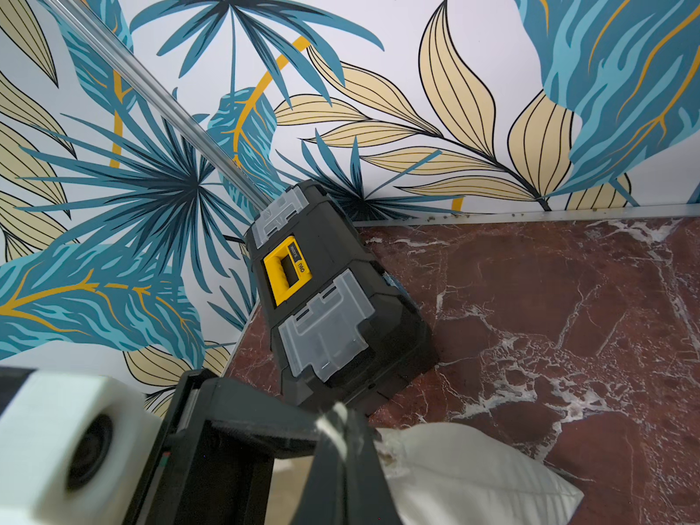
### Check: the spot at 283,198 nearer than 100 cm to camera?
Yep.

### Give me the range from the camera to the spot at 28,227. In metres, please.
0.475 m.

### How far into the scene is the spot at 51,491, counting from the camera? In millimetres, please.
72 mm.

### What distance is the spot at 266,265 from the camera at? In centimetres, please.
52.4 cm.

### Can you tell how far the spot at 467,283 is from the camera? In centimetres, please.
51.7 cm.

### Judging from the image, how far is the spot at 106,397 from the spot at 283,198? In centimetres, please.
54.7 cm.

